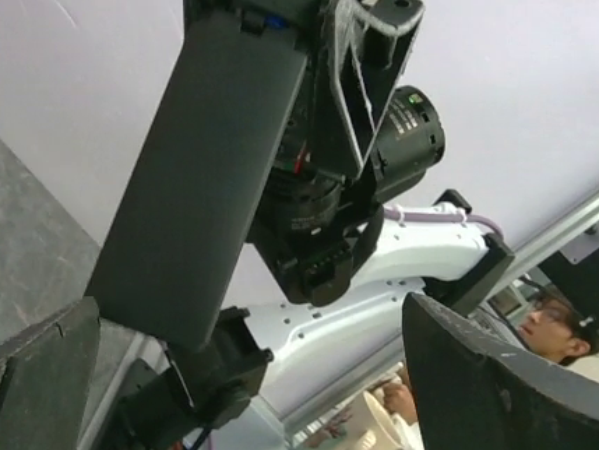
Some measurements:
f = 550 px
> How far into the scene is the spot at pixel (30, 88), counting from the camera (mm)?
698 mm
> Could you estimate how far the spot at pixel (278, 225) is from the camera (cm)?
34.2 cm
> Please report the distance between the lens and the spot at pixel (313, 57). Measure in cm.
17.6 cm
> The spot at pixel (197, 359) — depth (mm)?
459 mm
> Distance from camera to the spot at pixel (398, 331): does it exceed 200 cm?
No
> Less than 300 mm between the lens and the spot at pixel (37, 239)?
No
